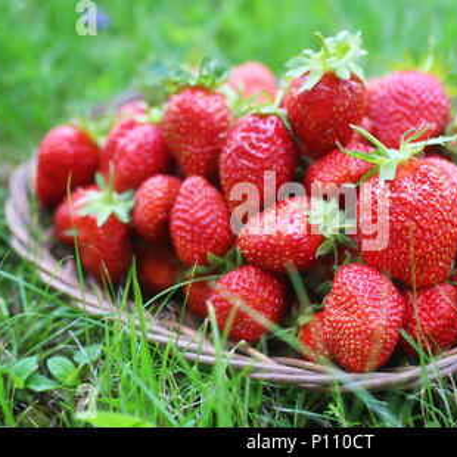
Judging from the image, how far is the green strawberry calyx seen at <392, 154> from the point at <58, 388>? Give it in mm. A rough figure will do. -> 162 millimeters.
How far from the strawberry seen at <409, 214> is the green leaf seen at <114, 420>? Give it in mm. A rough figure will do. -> 128 millimeters.
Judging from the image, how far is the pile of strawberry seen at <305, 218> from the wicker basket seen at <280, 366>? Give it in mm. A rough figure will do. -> 58 millimeters.
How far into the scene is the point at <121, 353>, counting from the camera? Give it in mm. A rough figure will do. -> 348 millimeters.
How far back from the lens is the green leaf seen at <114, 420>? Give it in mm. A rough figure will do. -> 317 millimeters.
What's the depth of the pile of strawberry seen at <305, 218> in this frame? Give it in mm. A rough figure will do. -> 358 millimeters.
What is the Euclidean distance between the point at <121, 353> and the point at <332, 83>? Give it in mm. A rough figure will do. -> 132 millimeters.
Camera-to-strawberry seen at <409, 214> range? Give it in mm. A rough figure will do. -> 339 millimeters.
